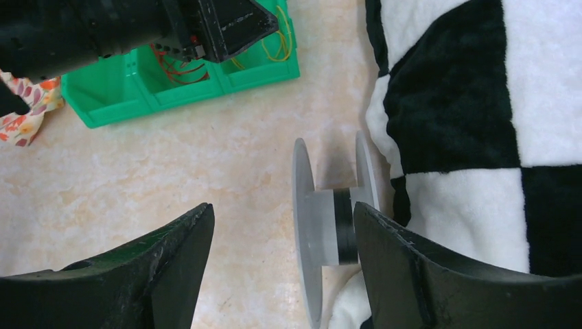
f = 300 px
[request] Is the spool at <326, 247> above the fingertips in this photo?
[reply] No
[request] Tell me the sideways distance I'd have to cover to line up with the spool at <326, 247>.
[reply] 3.8 centimetres to the right
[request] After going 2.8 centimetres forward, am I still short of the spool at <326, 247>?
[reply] Yes
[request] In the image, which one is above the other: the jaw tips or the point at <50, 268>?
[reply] The jaw tips
